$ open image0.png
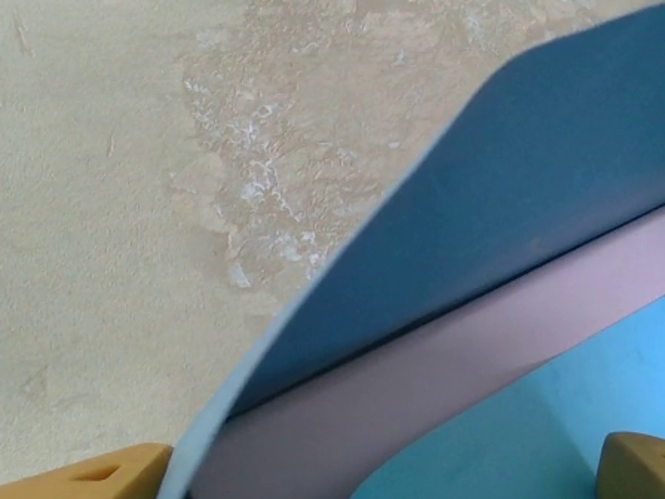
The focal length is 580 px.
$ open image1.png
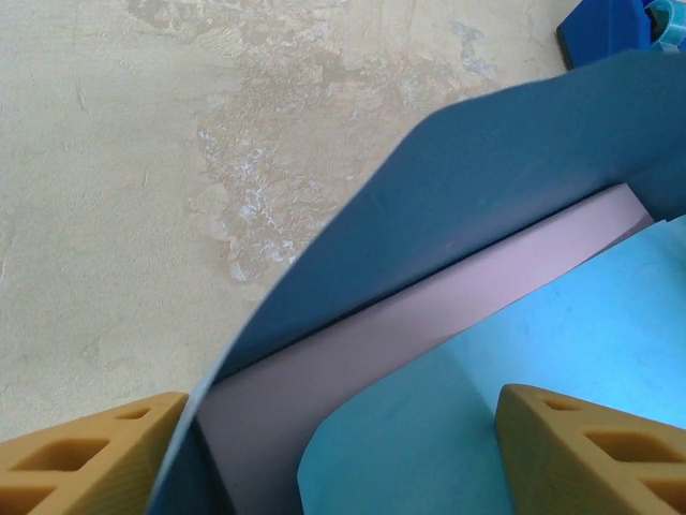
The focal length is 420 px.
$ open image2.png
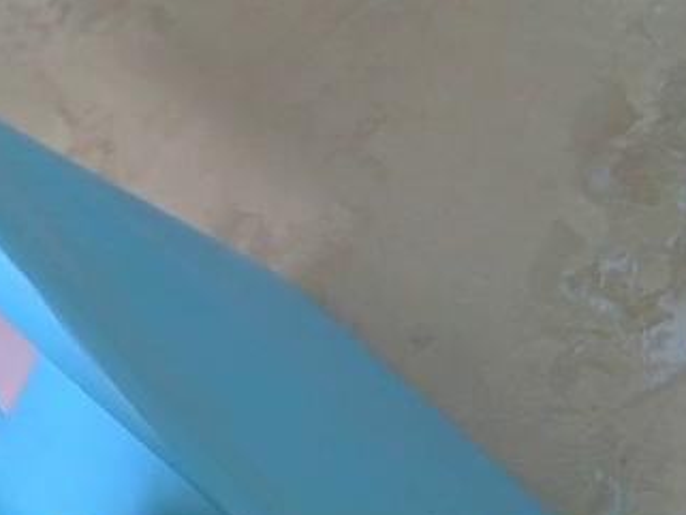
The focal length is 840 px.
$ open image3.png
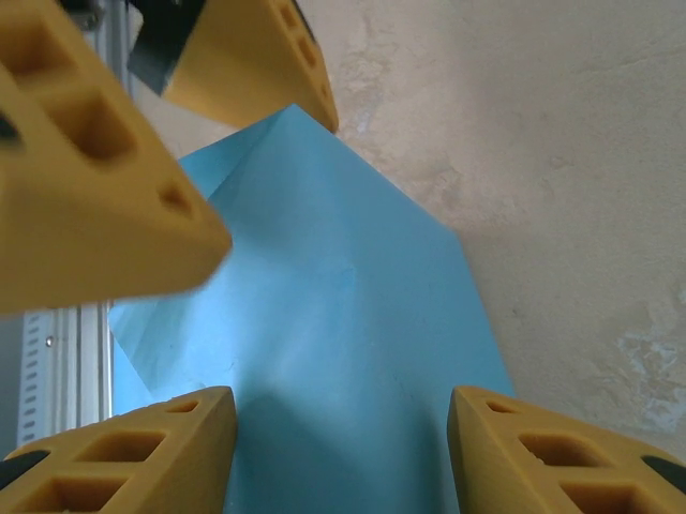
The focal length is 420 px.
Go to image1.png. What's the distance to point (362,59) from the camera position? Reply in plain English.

It's about 32 cm away.

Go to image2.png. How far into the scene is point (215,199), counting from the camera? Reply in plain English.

Around 32 cm.

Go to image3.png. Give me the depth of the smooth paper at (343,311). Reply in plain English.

The depth is 10 cm.

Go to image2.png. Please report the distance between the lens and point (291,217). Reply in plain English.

Roughly 30 cm from the viewpoint.

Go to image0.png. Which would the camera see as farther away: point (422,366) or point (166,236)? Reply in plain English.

Looks like point (166,236).

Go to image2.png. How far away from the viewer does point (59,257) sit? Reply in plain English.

Maybe 8 cm.

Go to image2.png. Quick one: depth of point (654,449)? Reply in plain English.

21 cm.

